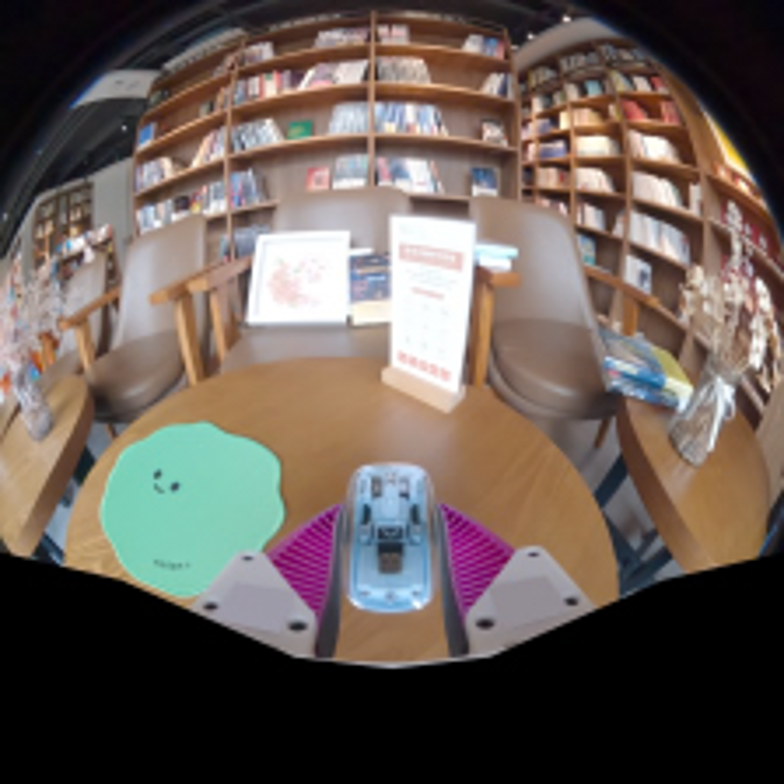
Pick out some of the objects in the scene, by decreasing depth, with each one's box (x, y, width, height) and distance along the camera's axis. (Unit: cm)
book: [578, 231, 17, 35], 214.8 cm
book: [304, 168, 25, 24], 159.0 cm
book: [472, 168, 25, 28], 151.5 cm
brown leather chair: [220, 189, 190, 185], 85.8 cm
book: [350, 248, 42, 78], 83.7 cm
white framed picture: [248, 231, 102, 95], 83.4 cm
brown leather chair: [469, 196, 147, 224], 79.4 cm
white sign with wooden base: [382, 217, 94, 196], 30.6 cm
green mouse pad: [102, 424, 182, 174], 23.9 cm

